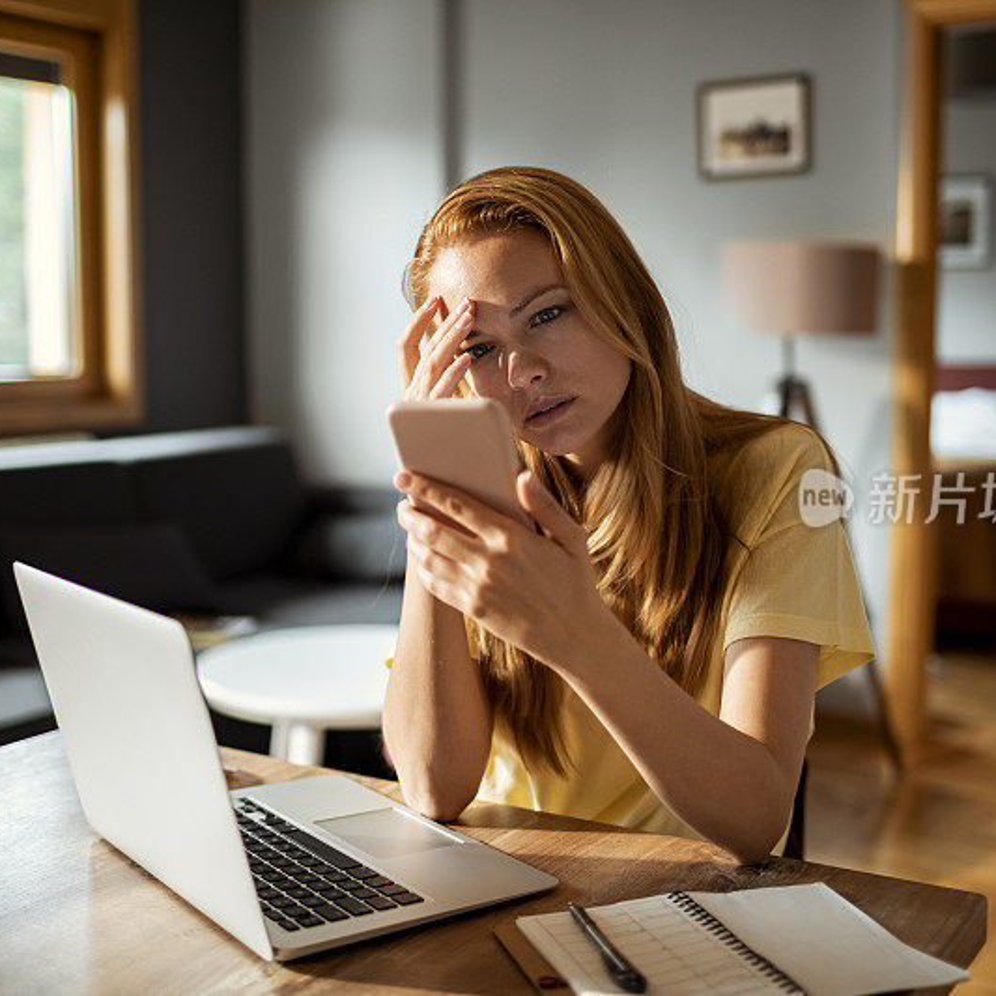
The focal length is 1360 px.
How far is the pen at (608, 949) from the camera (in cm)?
84.8
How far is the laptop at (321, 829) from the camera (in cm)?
98.5
